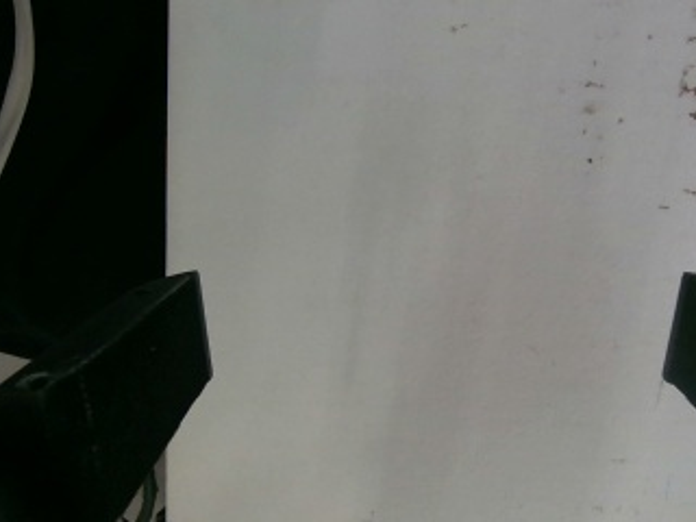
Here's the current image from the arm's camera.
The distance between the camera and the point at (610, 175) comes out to 201 mm.
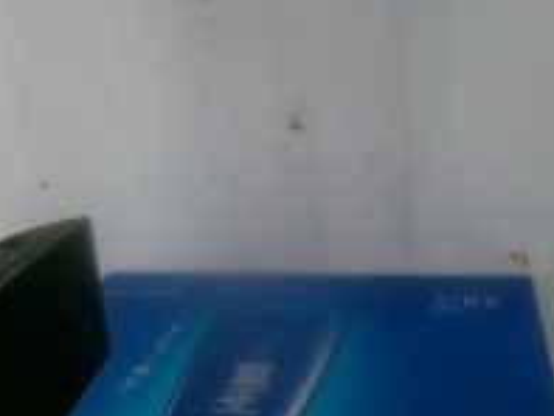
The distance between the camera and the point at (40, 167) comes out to 365 mm.
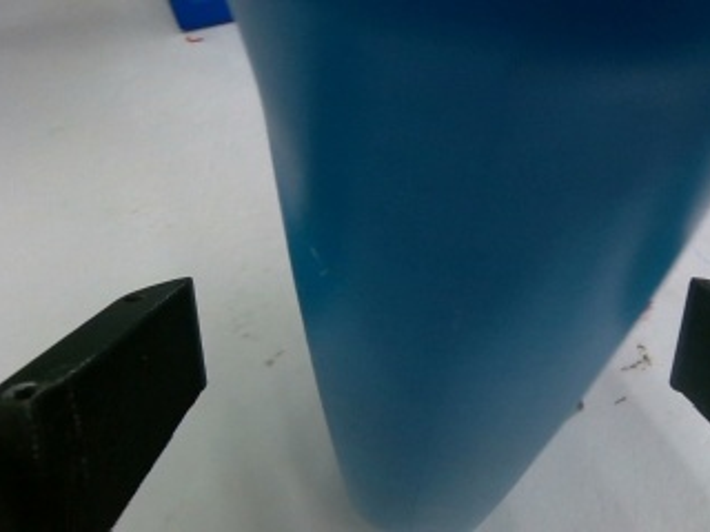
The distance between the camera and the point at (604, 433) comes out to 151 mm.
